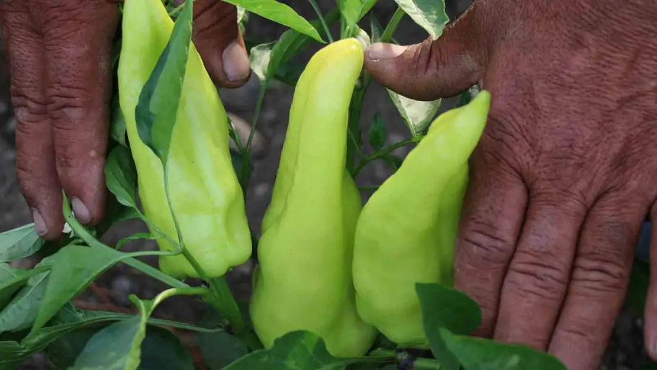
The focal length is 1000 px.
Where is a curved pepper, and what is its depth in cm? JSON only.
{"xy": [312, 214], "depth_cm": 37.9}
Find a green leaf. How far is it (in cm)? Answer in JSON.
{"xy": [73, 276], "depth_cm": 35.0}
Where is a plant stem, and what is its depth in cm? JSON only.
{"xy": [128, 260], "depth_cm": 37.7}
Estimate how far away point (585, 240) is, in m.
0.400
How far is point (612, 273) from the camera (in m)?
0.395
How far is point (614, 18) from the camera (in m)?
0.399
